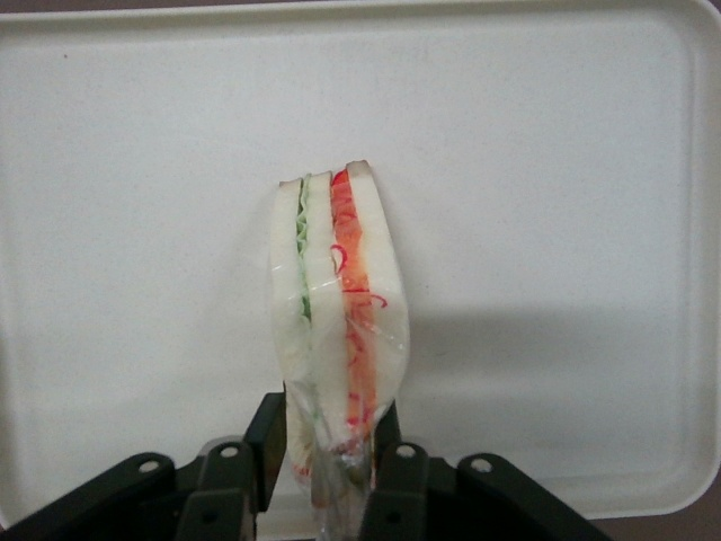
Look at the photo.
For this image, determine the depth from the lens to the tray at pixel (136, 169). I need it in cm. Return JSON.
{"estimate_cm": 21.8}
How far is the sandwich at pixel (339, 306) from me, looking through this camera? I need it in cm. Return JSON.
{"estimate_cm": 14.9}
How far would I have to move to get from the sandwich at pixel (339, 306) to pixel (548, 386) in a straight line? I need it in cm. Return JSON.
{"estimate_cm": 14.4}
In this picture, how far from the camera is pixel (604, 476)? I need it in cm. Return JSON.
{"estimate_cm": 23.8}
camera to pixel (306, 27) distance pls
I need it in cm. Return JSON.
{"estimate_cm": 21.4}
